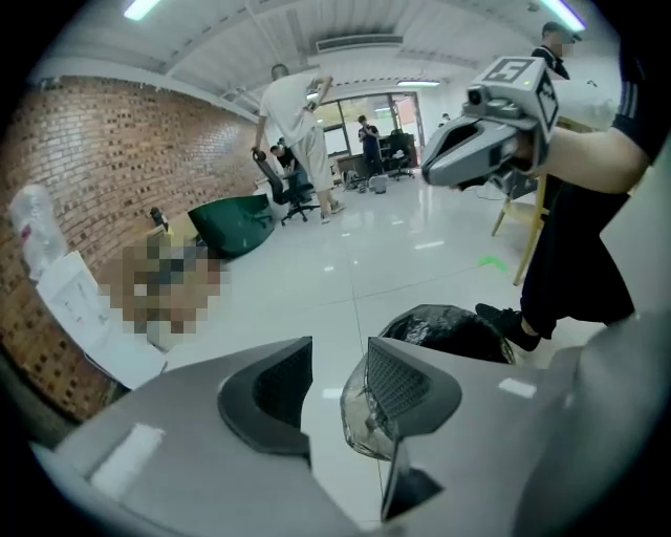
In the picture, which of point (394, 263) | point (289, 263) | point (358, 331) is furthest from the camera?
point (289, 263)

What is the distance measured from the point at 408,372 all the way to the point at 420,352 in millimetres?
17

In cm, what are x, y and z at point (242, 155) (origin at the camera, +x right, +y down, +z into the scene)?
(-201.0, -227.5, 267.1)

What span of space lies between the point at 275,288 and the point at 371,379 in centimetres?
102.3

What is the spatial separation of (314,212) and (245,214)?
114.6 cm

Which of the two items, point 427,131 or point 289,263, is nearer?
point 289,263

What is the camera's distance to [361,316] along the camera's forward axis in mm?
675

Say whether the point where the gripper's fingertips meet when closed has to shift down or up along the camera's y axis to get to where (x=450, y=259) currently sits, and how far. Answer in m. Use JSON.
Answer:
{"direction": "up", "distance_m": 0.074}

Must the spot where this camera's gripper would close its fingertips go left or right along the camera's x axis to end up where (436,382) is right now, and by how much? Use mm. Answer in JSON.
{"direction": "right", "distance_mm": 33}

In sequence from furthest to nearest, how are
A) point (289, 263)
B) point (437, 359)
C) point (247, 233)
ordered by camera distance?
point (247, 233), point (289, 263), point (437, 359)

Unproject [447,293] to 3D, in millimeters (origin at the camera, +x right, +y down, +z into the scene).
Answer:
(506, 140, 640)

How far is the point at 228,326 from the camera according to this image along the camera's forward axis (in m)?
0.808

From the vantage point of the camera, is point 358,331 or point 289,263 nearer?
point 358,331

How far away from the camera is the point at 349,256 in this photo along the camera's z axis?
43.94 inches

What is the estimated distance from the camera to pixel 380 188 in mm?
2544

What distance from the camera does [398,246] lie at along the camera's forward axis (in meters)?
1.059

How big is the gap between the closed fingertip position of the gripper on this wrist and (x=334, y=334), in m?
0.580

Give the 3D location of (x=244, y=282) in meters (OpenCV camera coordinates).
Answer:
(-0.768, 0.163, 1.195)

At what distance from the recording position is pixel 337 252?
1218 mm

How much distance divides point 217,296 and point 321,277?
3.073 feet

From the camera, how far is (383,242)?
45.57 inches

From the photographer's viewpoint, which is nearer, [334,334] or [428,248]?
[334,334]

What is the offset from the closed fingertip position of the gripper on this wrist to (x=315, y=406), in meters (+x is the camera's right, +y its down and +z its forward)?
(-0.082, 0.416, 0.299)

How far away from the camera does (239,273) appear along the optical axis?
4.518 ft

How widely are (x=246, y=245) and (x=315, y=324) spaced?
5.018 feet

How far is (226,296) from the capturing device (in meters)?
1.096

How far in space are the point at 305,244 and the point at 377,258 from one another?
2.503 ft
